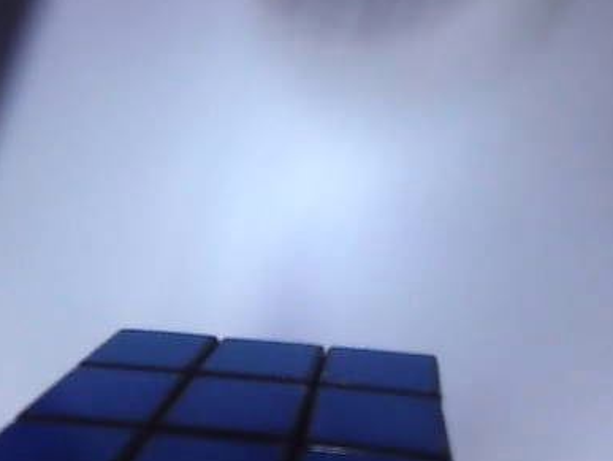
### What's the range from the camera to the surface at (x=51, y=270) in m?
0.191m

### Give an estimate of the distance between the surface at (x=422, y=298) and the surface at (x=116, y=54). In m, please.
0.105m

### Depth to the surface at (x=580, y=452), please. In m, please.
0.177m

